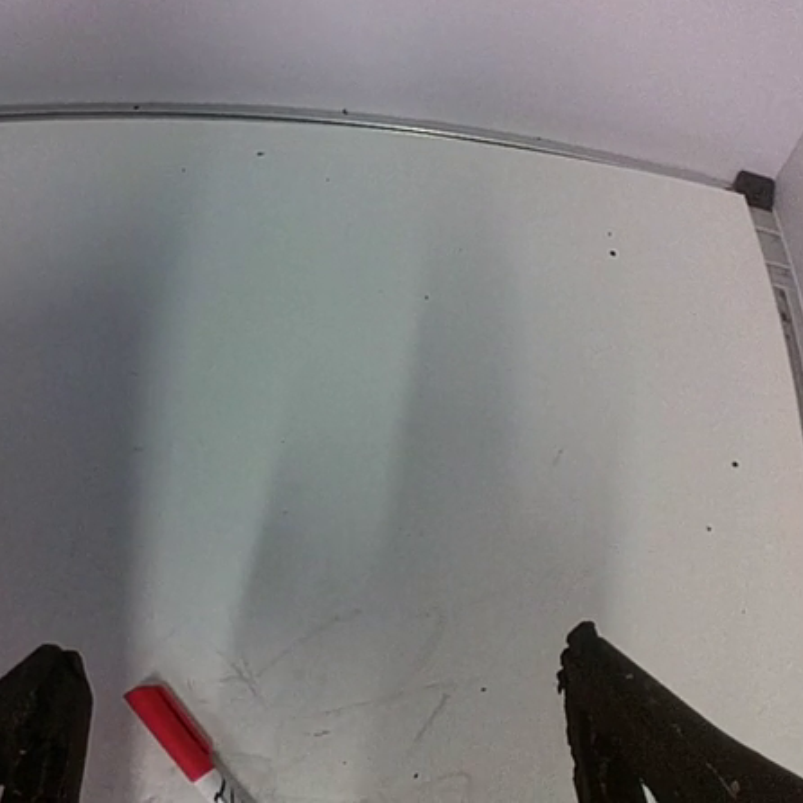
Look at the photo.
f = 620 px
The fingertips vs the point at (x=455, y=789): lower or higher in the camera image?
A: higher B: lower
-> A
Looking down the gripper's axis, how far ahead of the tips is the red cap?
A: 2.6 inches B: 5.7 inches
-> A
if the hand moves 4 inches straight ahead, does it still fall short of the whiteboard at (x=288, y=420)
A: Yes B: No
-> A
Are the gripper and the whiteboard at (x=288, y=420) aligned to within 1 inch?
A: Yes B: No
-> B
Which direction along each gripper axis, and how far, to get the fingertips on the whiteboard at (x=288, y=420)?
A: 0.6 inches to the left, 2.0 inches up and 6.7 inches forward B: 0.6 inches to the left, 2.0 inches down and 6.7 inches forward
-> B
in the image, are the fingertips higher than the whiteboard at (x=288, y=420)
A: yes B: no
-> B
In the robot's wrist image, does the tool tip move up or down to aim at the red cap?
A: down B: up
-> A
